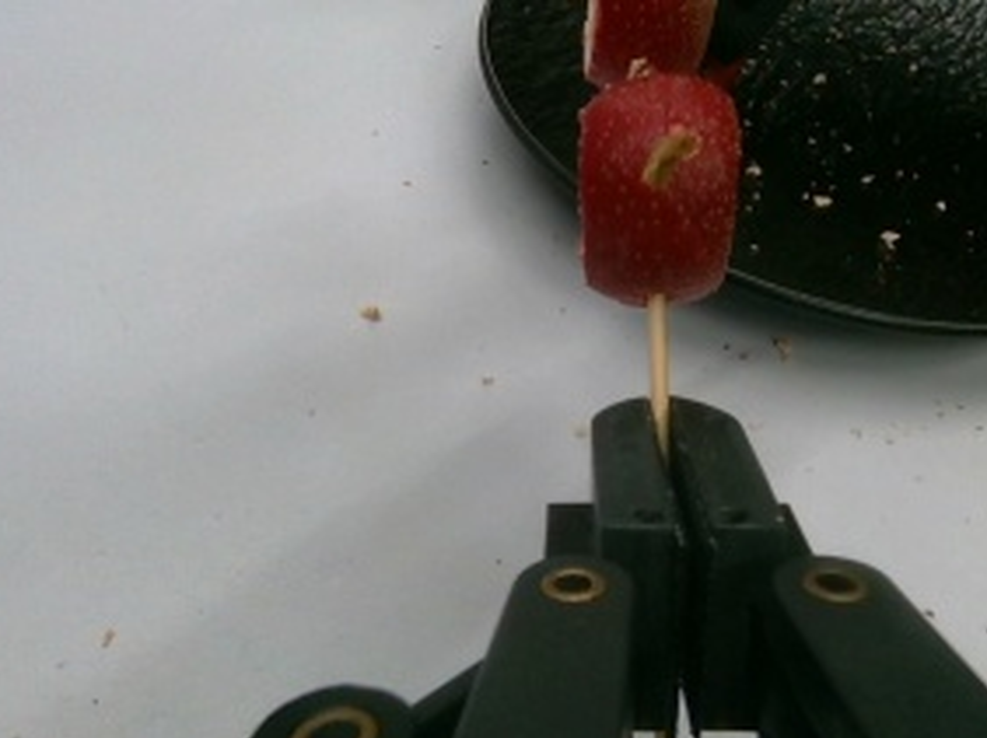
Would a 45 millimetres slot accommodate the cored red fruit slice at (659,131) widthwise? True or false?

True

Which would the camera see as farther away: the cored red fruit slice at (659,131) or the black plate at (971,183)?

The black plate

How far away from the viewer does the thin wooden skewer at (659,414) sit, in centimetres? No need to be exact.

About 10 centimetres

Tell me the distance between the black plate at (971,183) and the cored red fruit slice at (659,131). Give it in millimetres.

About 172 millimetres

